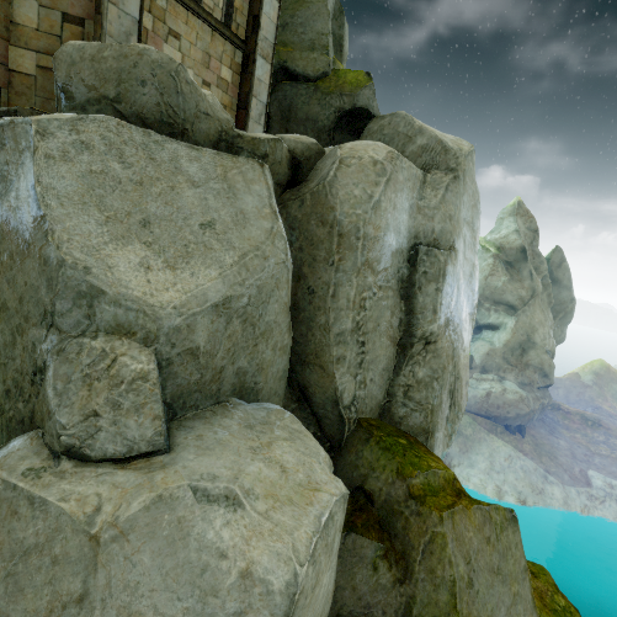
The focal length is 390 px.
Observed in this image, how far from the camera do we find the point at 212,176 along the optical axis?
6937 mm

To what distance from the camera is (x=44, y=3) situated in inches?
315

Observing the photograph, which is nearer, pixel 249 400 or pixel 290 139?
pixel 249 400

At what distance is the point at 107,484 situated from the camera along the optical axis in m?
4.54

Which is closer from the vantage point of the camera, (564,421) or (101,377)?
(101,377)

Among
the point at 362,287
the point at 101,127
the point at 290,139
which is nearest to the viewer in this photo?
the point at 101,127

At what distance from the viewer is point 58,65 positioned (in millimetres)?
7229

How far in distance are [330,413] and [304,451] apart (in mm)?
3285

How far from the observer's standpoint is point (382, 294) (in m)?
9.46

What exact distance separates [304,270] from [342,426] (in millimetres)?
3692

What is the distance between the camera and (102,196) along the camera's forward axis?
232 inches

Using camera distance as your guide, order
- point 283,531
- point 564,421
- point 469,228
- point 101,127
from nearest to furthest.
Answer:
point 283,531 < point 101,127 < point 469,228 < point 564,421

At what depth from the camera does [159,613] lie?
3.94 m

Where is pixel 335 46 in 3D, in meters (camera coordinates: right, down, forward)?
(1.18, -10.79, 16.48)

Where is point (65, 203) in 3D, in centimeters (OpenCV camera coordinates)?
(-319, -138, 549)

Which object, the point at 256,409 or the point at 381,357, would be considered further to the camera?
the point at 381,357

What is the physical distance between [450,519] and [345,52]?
17658mm

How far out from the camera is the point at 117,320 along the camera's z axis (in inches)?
209

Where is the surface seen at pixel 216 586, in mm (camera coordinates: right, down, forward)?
(-924, 2833, 4006)

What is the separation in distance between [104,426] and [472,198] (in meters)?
12.3

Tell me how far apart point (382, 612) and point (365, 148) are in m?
9.50

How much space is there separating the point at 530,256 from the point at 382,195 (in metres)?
56.4

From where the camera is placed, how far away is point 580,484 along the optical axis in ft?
129
